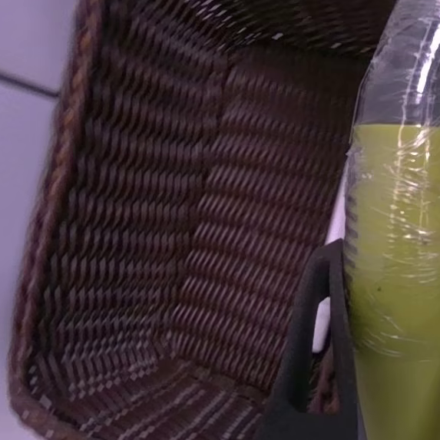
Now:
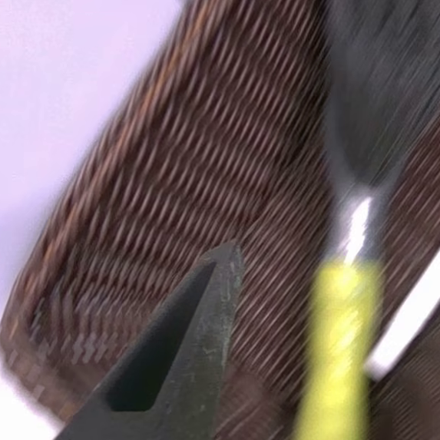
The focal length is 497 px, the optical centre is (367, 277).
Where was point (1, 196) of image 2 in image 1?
out of view
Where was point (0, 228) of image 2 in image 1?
out of view
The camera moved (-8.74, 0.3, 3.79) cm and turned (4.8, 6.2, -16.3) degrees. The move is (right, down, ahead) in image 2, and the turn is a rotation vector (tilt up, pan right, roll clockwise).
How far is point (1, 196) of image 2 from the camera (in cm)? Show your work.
In image 1: out of view, so can't triangulate
Estimated depth ≈ 20.2 cm
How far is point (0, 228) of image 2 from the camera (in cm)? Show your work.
In image 1: out of view, so can't triangulate
Estimated depth ≈ 21.0 cm
